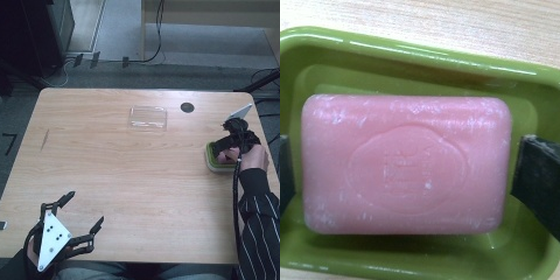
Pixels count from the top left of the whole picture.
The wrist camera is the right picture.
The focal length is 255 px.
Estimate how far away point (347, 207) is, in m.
0.074
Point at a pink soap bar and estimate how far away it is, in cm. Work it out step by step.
Location: (405, 163)
Endpoints: (302, 164), (508, 164)
Size in the image = 508 - 302 = 206 px
True size ≈ 6.0 cm
Depth = focal length · true size / size in the image = 255 · 6.0 / 206 = 7.4 cm
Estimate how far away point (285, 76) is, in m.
0.098
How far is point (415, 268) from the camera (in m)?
0.101
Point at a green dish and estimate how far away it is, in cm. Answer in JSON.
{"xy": [422, 53], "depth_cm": 8.7}
